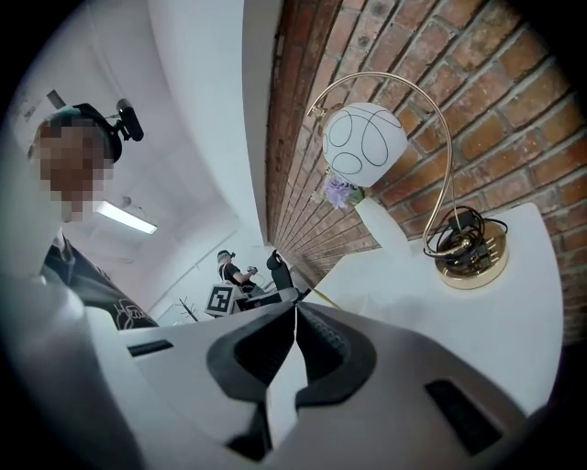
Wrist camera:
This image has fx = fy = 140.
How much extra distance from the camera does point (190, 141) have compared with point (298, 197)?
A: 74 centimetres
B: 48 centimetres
A
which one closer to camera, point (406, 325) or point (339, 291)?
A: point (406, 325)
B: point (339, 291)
A
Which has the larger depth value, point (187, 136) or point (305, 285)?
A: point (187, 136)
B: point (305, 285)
B
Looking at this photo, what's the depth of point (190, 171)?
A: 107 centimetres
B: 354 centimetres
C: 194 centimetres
C
